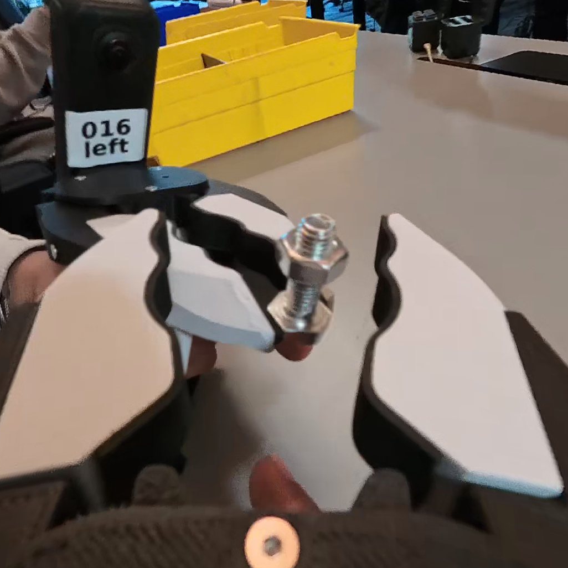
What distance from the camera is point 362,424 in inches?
3.15

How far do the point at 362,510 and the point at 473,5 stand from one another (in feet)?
2.857

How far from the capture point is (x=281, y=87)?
1.662 ft

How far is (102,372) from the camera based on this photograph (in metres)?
0.077

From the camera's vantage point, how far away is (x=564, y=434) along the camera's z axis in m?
0.071

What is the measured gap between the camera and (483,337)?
8.7 centimetres

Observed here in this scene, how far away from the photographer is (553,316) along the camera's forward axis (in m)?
0.263

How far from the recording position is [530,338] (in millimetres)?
88

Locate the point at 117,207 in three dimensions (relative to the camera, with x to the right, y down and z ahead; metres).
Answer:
(-0.073, -0.034, 0.190)

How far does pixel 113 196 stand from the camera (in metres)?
0.188

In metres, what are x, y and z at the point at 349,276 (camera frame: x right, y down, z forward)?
(0.045, -0.007, 0.318)

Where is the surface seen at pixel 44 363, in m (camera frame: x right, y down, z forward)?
(-0.042, 0.013, 0.078)

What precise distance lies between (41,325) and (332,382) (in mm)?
186

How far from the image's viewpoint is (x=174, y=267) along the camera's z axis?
0.465 feet
